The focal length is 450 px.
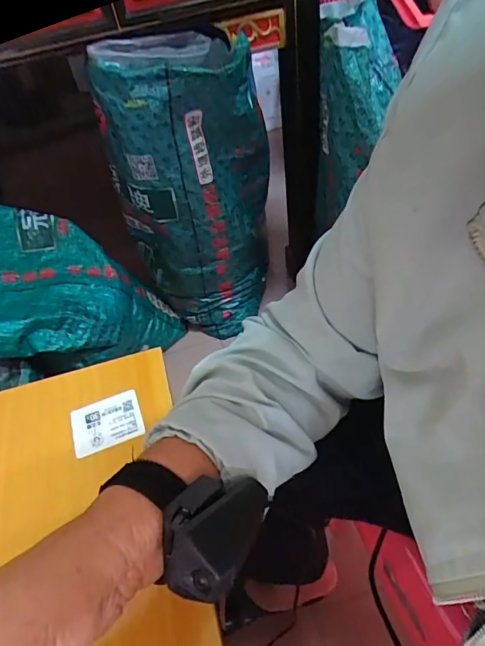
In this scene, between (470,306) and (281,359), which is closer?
(470,306)

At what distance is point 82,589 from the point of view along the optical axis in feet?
0.651

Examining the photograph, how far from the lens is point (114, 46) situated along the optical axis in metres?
0.622

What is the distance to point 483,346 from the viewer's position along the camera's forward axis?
20.2 centimetres

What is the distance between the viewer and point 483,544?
20.9 cm

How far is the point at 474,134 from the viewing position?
17.0 centimetres

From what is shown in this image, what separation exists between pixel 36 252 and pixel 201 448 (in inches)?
30.98

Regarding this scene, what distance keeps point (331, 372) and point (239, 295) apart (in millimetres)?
773

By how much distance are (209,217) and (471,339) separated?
0.722 m

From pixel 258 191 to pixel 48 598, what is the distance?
0.865 meters

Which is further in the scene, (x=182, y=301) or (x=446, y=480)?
(x=182, y=301)

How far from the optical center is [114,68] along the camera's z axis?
24.56 inches

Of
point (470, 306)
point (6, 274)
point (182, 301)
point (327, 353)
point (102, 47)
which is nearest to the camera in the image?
point (470, 306)

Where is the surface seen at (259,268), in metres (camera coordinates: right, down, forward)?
(0.042, -0.132, 1.106)

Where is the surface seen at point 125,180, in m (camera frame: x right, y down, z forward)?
(-0.210, -0.257, 0.813)

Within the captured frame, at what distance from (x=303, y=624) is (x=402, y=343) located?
0.626 m

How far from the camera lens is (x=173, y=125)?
2.341 ft

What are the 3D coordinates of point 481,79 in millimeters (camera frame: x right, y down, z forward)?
(85, -87, 161)

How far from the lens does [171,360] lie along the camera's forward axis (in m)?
1.040

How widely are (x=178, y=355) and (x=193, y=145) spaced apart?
47.5 centimetres

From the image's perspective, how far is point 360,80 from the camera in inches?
25.60

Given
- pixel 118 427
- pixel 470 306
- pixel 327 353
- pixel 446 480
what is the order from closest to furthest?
pixel 470 306, pixel 446 480, pixel 327 353, pixel 118 427
